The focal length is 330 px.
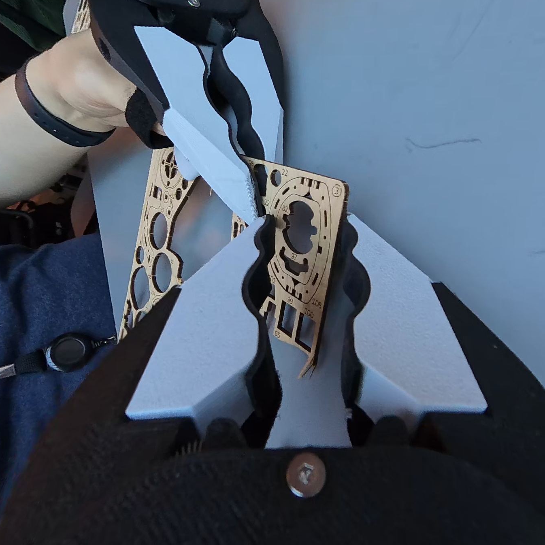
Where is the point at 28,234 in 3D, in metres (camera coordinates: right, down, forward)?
(-1.164, -0.207, 1.744)

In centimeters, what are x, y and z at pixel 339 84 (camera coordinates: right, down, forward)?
(3.6, -10.0, 16.1)

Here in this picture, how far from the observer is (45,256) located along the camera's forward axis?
0.351 metres

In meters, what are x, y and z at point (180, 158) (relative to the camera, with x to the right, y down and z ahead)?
(-0.049, -0.064, 0.183)

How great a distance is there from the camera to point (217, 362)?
0.076 m

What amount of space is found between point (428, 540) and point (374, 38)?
0.188 m

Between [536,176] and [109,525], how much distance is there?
14.0 centimetres

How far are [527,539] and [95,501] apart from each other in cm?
6.3

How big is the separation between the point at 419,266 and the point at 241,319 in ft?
0.256

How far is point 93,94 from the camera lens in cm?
20.4

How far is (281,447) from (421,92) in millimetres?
175

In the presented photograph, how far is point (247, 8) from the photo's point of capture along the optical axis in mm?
169

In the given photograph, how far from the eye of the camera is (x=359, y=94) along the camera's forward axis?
15.2cm

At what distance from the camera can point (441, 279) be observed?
0.118 meters

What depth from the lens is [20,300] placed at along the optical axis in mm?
308

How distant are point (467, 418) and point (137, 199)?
29.1cm

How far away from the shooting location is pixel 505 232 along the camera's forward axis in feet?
0.342

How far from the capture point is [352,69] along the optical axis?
156 mm
